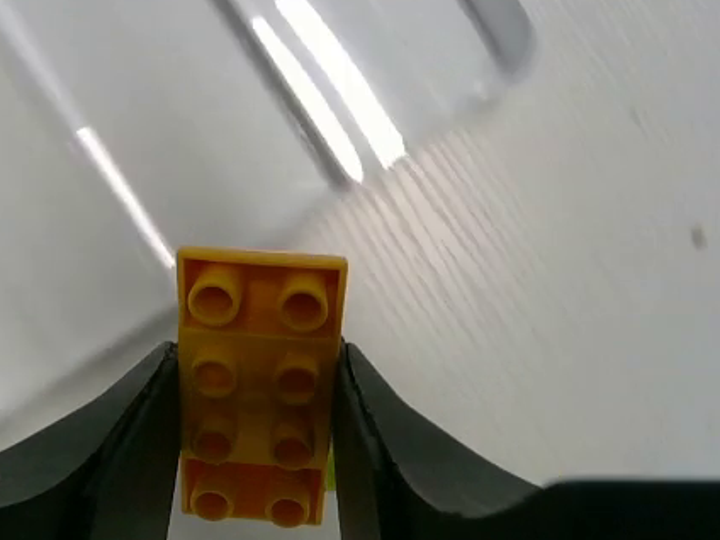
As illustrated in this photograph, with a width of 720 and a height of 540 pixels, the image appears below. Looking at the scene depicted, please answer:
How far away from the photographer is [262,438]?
5.22 inches

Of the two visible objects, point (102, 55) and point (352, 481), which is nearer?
point (352, 481)

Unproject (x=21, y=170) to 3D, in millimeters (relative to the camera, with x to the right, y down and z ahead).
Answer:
(-135, -40, 252)

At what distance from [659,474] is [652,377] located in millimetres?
42

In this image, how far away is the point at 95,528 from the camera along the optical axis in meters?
0.072

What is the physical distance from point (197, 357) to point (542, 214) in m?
0.186

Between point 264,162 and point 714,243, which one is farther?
point 714,243

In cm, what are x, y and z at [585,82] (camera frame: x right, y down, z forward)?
(8.7, -7.3, 27.1)

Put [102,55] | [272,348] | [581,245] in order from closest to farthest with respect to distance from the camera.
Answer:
[272,348] → [102,55] → [581,245]

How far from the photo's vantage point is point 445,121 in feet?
0.872

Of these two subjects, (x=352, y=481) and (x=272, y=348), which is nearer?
(x=352, y=481)

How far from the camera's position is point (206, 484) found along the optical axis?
5.26 inches

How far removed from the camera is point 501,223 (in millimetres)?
273

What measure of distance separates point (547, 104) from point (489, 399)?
0.394 ft

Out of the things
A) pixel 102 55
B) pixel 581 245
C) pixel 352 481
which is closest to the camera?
pixel 352 481

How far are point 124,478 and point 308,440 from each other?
5.0 cm

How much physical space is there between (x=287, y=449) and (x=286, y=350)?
2.2 cm

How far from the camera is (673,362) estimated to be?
0.284 meters

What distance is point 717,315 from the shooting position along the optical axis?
284mm

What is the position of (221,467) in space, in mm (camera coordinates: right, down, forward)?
(-29, 41, 136)

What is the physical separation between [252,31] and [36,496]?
0.226 metres

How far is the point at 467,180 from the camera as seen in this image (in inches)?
10.64

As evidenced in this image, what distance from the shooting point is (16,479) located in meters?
0.069
